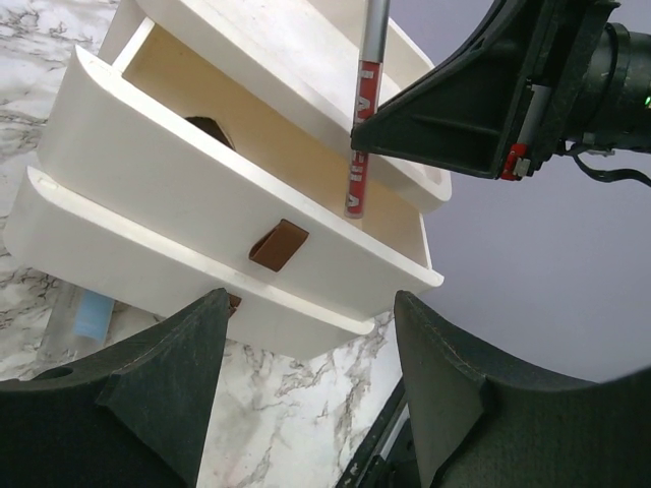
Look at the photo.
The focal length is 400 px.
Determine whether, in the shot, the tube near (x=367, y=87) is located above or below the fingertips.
Above
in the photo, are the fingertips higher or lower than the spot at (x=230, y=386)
Higher
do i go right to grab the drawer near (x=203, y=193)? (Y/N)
N
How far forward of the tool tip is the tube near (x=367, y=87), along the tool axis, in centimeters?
13.0 cm
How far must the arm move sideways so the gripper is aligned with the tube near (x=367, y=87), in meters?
Right by 0.029 m
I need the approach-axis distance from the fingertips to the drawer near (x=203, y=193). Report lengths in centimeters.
8.3 cm
